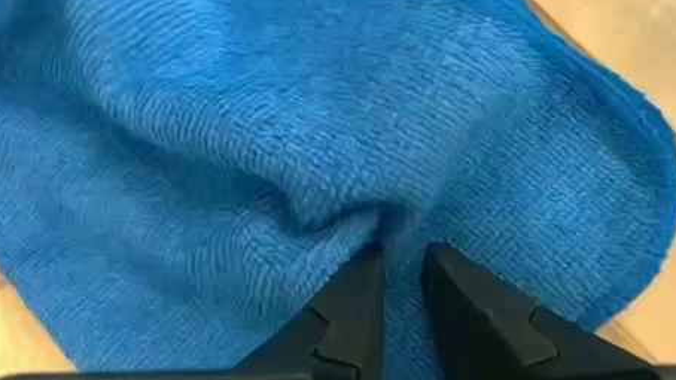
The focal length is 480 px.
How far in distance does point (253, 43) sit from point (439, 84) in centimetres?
4.4

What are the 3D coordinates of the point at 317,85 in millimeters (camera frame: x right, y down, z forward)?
(-4, -22, 105)

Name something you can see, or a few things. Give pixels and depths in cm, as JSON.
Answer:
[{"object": "blue towel", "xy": [389, 231], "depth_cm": 10.2}]

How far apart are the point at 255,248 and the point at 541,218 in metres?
0.060

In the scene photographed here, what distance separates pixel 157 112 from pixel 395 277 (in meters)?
0.063

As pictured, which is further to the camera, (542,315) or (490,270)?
(490,270)

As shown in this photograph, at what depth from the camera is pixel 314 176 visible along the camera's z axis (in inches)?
3.85

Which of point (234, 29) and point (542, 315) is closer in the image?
point (542, 315)

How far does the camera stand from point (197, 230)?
11.4 cm

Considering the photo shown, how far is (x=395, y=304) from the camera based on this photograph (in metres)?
0.103

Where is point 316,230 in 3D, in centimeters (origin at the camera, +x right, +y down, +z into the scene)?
(-0.4, 0.9, 10.5)

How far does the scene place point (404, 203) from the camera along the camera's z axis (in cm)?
9.8

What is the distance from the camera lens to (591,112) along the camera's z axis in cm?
9.4

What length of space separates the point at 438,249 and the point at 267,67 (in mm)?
55

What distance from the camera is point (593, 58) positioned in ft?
0.320

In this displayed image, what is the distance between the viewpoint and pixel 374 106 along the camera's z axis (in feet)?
0.327

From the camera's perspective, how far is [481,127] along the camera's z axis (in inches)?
3.80

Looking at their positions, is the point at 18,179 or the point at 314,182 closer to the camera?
the point at 314,182
